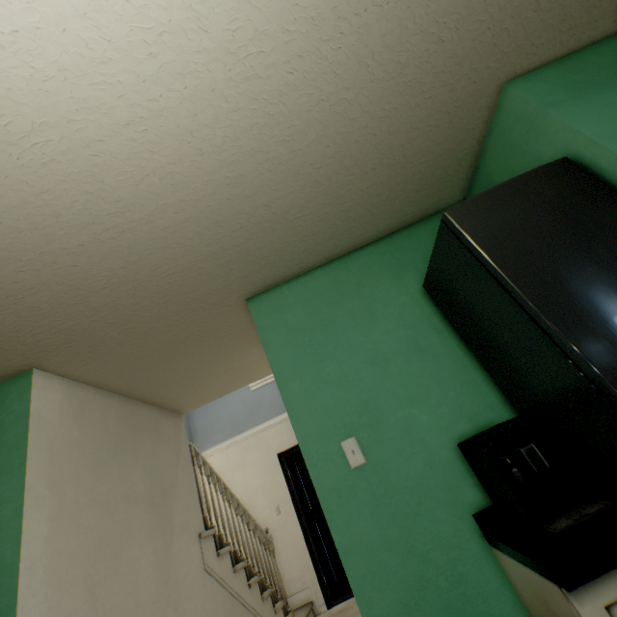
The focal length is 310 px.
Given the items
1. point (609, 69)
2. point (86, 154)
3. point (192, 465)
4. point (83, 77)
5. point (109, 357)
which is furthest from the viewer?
point (192, 465)

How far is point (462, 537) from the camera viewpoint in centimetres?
131

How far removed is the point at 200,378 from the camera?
2.74 metres

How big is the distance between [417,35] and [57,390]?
102 inches

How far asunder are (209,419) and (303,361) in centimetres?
487

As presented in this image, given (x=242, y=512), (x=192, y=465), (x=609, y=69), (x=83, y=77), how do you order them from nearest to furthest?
(x=83, y=77) → (x=609, y=69) → (x=192, y=465) → (x=242, y=512)

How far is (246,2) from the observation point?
36.2 inches

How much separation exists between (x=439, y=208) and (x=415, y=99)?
0.87 metres

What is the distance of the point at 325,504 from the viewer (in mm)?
1455

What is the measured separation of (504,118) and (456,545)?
6.65 feet

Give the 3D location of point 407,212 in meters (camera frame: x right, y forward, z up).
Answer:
(0.64, 2.01, 0.63)

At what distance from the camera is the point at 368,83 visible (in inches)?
49.3

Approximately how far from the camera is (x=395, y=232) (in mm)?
2123

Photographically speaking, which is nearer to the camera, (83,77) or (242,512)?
(83,77)

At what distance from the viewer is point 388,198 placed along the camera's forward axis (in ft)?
6.02

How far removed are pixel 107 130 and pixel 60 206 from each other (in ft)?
1.20

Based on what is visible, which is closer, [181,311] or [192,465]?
[181,311]

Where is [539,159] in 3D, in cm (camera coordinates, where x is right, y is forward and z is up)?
(112, 150, 72)

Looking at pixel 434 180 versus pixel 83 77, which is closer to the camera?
pixel 83 77

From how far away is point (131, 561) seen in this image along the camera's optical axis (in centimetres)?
187

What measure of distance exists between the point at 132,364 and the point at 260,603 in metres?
2.82

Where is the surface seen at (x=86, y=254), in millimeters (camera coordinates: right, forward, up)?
(-986, 1369, 237)

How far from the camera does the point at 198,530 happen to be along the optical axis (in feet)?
8.63
